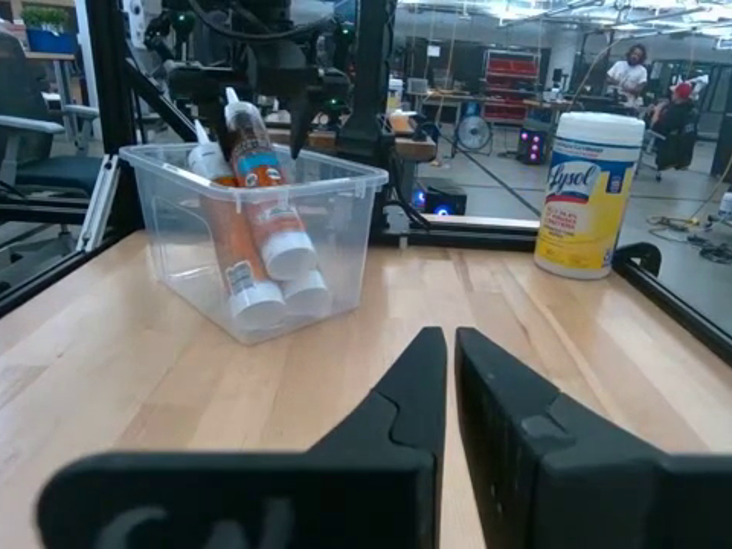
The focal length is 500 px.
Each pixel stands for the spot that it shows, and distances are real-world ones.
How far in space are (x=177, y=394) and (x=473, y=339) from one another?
34.9cm

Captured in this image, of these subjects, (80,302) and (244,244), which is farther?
(80,302)

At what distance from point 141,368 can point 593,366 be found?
40.3cm

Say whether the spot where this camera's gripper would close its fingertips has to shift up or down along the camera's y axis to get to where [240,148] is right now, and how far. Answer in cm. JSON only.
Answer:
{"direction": "up", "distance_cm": 14.3}

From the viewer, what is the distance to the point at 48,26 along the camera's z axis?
3586 mm

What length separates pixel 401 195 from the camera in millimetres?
743

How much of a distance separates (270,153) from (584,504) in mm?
478

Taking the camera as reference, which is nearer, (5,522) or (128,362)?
(5,522)

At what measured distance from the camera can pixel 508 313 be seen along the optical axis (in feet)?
1.791

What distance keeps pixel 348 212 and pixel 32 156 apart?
2.444m

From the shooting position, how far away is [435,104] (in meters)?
4.134

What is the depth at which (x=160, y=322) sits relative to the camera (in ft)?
1.639

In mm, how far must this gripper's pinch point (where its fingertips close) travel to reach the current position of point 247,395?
314

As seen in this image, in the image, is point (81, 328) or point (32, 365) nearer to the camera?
point (32, 365)

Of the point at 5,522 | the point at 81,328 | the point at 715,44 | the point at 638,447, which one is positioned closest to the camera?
the point at 638,447

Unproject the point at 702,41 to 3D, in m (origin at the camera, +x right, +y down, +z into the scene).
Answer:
(2.824, -1.952, 3.966)

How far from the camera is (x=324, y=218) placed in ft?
1.494

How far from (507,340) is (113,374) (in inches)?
14.02

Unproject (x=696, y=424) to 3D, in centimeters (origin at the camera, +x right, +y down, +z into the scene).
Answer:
(26.5, 12.1, 38.0)

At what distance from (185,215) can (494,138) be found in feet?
14.108

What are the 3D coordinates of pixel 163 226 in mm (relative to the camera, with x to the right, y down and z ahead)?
(-206, -49, 516)

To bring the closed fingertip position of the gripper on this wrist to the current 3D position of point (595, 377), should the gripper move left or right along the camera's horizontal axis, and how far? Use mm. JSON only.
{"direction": "right", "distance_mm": 191}

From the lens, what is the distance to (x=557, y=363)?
0.452m

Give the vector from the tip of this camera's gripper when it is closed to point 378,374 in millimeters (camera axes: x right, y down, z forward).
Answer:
(-4, 67, 318)

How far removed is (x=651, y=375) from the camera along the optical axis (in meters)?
0.443

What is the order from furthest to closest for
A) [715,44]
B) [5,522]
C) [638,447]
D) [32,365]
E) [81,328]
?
1. [715,44]
2. [81,328]
3. [32,365]
4. [5,522]
5. [638,447]

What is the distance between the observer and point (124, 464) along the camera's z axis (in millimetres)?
36
